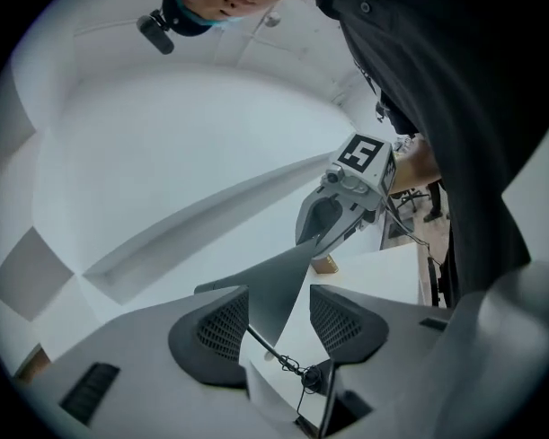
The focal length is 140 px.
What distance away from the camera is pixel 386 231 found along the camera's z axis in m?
1.743

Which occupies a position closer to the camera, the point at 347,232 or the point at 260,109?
the point at 347,232

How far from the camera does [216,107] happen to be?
27.69 inches

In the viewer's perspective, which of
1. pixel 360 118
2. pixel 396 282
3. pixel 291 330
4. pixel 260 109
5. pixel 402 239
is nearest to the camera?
pixel 396 282

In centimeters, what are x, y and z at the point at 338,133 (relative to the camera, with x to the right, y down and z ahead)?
(97.0, -133.0, 175.7)

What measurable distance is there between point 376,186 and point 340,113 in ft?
12.914

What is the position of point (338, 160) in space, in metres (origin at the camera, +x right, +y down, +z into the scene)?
(0.098, -0.092, 0.187)

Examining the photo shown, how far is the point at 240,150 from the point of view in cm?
67.3

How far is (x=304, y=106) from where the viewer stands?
1493mm

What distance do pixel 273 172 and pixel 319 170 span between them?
0.728m

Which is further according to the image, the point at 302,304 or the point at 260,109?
the point at 260,109

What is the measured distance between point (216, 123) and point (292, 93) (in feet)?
5.333

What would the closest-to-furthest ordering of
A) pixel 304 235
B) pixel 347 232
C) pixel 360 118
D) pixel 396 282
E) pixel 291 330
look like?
pixel 347 232, pixel 304 235, pixel 396 282, pixel 291 330, pixel 360 118

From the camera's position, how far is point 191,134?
0.555 metres

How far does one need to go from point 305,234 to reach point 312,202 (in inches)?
2.20

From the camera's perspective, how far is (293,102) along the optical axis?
1351 mm

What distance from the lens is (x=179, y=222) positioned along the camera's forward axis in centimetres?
53.7

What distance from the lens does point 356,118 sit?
309.4 cm

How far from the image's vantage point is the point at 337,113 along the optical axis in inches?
96.51

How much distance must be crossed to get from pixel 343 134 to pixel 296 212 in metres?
1.977

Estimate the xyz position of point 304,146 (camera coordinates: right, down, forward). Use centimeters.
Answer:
(24.1, -60.0, 102.2)

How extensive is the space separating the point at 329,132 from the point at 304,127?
1.974ft

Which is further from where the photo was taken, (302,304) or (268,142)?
(268,142)
